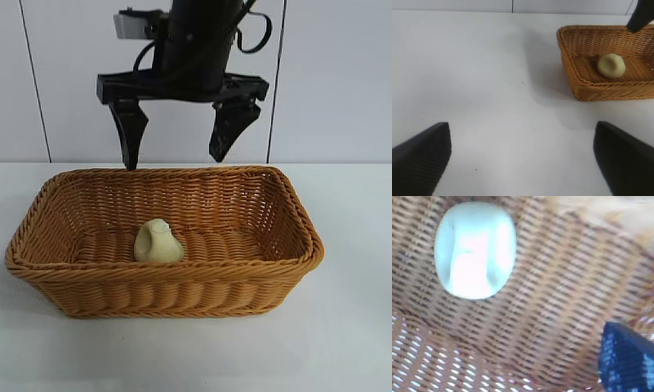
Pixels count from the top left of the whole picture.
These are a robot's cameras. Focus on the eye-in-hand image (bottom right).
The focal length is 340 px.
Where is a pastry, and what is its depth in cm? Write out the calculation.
Pixel: (474, 260)
Edge pixels: (475, 202), (475, 299)
Apparent size = 299 - 202 = 97 px
True size ≈ 6.3 cm
Distance = focal length * true size / apparent size = 340 * 6.3 / 97 = 22.1 cm
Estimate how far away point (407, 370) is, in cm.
22.4
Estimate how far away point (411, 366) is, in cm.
22.8
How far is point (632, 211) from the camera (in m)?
0.19
